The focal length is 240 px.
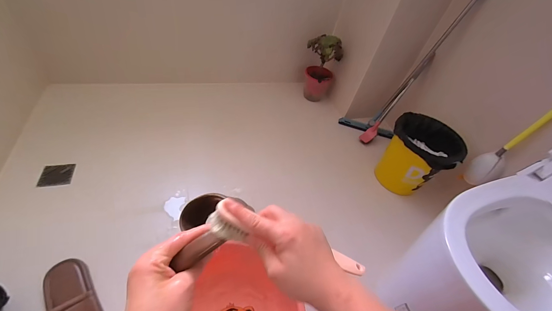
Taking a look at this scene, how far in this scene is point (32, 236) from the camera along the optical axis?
2.506 ft

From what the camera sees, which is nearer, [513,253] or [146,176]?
[513,253]

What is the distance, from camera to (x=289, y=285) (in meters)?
0.255

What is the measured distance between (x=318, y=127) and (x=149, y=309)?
1.377 m

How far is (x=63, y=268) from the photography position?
2.237 feet

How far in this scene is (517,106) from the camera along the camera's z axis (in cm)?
99.0

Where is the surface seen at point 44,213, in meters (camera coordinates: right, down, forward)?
(-0.782, 0.195, 0.813)

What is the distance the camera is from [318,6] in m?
1.482

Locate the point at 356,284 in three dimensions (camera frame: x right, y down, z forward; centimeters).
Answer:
(8.9, 14.2, 26.6)

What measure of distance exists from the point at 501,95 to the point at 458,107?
0.694ft

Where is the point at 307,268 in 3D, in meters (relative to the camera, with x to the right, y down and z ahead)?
(0.034, 0.119, 0.255)

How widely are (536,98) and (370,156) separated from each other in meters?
0.676

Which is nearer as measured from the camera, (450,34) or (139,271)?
(139,271)

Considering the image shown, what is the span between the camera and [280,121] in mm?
1559

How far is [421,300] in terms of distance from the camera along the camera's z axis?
1.873 feet

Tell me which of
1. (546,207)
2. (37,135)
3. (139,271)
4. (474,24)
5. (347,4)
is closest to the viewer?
(139,271)

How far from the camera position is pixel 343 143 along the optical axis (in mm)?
1436

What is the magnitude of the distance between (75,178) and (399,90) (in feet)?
5.085

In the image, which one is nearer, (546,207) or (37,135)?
(546,207)

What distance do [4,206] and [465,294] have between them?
126.3cm

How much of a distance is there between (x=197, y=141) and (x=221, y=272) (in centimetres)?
87.0

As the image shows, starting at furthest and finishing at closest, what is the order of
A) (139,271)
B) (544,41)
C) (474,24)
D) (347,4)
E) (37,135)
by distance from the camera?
(347,4), (474,24), (37,135), (544,41), (139,271)

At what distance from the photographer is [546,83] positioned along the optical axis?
0.859 meters
